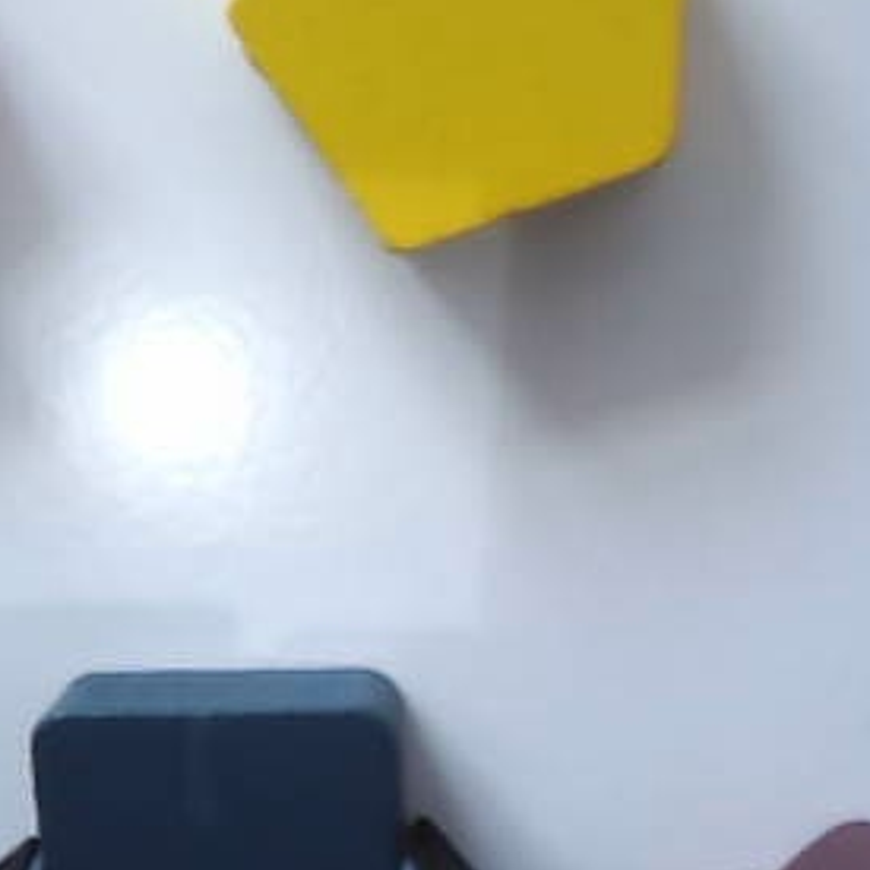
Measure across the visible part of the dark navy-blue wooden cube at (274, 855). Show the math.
Real size ≈ 2.8 cm
Edges: (45, 855), (400, 855)
Size in the image = 400 - 45 = 355 px
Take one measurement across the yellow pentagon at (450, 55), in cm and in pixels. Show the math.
Real size ≈ 3.3 cm
Edges: (251, 55), (681, 55)
Size in the image = 681 - 251 = 430 px
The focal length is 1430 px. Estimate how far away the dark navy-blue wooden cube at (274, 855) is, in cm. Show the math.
Distance = focal length · real size / size in the image = 1430 · 2.8 / 355 = 11.3 cm
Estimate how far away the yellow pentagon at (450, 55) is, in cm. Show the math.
Distance = focal length · real size / size in the image = 1430 · 3.3 / 430 = 11.0 cm
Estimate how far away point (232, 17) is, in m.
0.114
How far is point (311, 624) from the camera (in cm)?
14.0
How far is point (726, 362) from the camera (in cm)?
12.8
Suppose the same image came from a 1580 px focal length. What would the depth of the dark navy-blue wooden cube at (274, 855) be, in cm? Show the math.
Distance = focal length · real size / size in the image = 1580 · 2.8 / 355 = 12.5 cm
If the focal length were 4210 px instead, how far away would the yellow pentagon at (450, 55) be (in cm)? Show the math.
Distance = focal length · real size / size in the image = 4210 · 3.3 / 430 = 32.3 cm
